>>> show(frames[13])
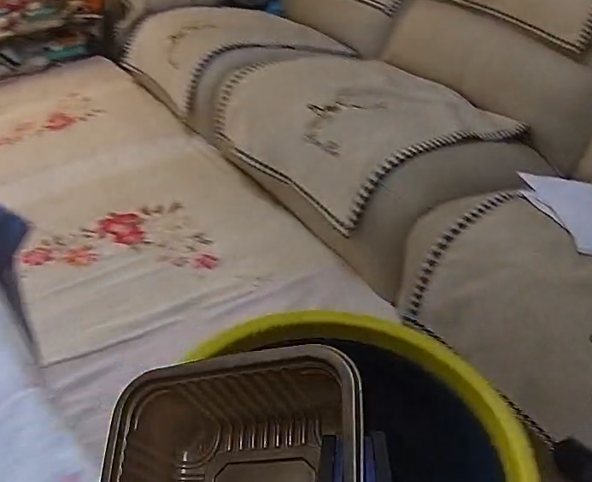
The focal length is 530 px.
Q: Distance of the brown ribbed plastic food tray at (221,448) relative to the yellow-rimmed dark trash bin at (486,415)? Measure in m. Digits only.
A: 0.23
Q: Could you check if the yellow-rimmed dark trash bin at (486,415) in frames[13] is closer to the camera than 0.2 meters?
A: nope
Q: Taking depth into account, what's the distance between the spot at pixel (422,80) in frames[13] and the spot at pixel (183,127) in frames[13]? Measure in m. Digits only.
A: 0.75
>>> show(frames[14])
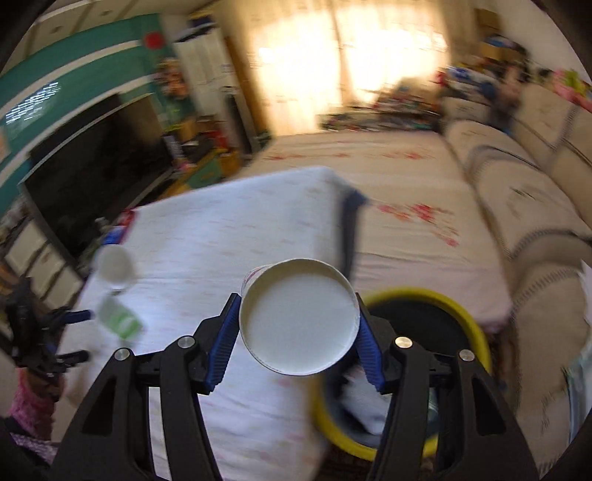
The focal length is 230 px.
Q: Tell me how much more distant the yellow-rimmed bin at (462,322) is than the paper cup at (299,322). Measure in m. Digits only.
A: 0.13
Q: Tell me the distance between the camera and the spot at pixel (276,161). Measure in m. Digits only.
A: 1.98
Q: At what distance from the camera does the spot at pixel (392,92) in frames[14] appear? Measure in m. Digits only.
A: 1.98
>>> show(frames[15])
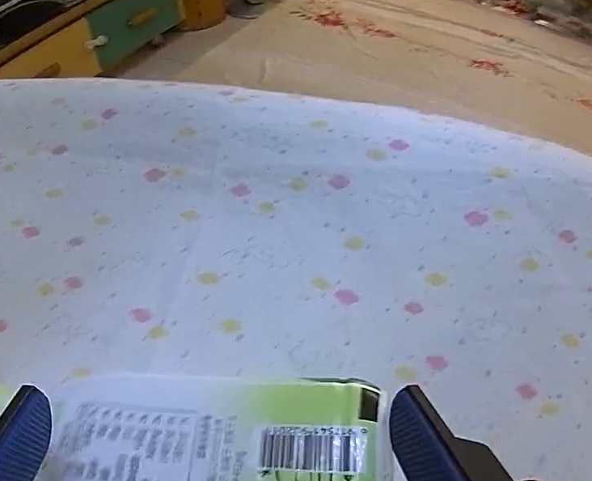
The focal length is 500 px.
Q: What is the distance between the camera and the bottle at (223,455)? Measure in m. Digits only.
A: 0.12
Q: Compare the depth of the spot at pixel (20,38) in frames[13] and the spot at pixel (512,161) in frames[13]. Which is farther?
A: spot at pixel (20,38) in frames[13]
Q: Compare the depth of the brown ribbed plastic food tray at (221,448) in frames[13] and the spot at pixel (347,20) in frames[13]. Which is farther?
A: spot at pixel (347,20) in frames[13]
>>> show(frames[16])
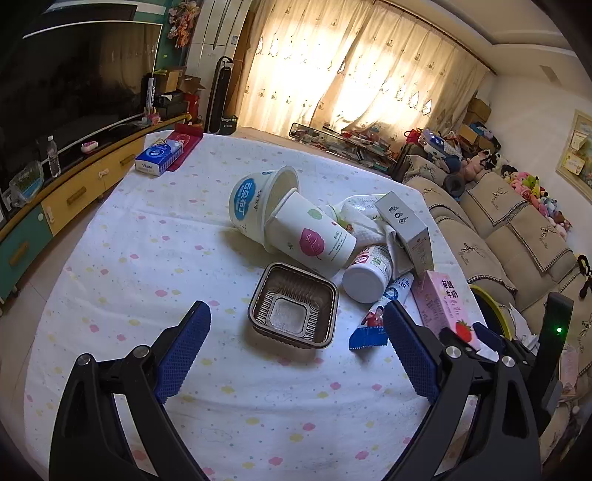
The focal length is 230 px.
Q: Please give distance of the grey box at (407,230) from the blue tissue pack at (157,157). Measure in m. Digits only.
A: 0.36
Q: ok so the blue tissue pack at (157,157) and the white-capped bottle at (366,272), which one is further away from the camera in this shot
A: blue tissue pack
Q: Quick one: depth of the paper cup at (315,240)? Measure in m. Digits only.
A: 0.21
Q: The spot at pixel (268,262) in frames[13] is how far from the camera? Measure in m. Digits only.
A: 1.15
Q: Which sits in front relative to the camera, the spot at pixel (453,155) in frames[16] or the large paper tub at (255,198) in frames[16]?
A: large paper tub at (255,198) in frames[16]
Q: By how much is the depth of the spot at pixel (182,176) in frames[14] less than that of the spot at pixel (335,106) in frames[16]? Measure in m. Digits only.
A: 0.61
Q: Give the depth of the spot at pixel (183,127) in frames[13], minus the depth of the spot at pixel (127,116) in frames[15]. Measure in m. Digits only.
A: 1.36
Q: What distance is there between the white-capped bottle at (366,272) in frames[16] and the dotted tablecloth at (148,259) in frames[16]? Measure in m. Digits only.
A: 0.22
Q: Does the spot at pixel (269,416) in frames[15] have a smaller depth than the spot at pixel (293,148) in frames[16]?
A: yep
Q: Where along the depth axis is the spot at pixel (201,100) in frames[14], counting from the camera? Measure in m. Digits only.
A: 2.11
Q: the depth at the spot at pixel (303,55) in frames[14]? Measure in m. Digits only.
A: 1.96
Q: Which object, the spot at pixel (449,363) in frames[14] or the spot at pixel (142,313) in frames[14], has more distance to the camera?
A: spot at pixel (142,313) in frames[14]
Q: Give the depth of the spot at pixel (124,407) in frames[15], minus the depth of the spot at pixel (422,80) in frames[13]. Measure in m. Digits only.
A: -1.30
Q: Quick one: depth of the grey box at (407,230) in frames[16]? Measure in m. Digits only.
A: 0.22
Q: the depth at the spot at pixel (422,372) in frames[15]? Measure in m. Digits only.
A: 0.19
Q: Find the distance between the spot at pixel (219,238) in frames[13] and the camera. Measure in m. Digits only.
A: 1.20
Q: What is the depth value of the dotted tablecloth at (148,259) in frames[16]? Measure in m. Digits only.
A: 0.20
